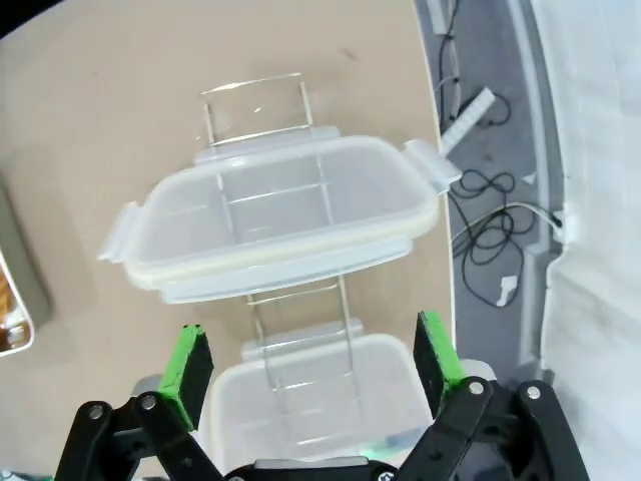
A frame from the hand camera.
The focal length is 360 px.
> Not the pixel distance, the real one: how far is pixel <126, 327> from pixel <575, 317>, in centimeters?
180.7
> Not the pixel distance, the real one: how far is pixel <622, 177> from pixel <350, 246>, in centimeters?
148.5
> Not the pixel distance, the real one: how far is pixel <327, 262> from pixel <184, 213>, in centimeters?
11.0
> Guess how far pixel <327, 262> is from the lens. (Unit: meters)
0.200
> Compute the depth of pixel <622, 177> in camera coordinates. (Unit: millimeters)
1076
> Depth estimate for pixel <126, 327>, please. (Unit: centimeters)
33.5
